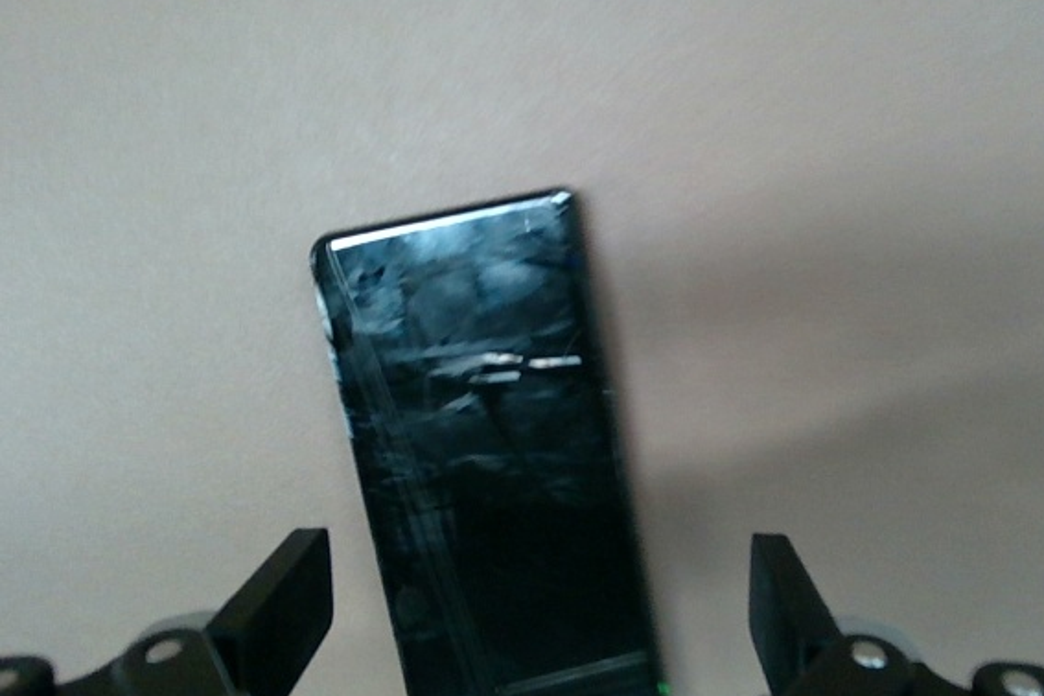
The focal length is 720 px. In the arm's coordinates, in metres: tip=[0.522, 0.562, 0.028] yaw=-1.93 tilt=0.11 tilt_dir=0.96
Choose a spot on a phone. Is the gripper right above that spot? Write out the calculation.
Phone: at (488, 464)
Where the gripper would land: (562, 506)
Error right in the image ≈ -0.020 m
Error up in the image ≈ 0.012 m
Image right, in the arm's axes = (cos(yaw), sin(yaw)) = (cos(-1.93), sin(-1.93)) = (-0.352, -0.936)
Image up, in the arm's axes = (-sin(yaw), cos(yaw)) = (0.936, -0.352)
Move = error right × image right + error up × image up = -0.020 × (-0.352, -0.936) + 0.012 × (0.936, -0.352) = (0.018, 0.014) m
Target = tip + move = (0.522, 0.562) + (0.018, 0.014) = (0.540, 0.576) m
Length of the move = √(0.018² + 0.014²) = 0.023 m
Lined up (within 0.02 m)? 0.023 ≥ 0.02, so no
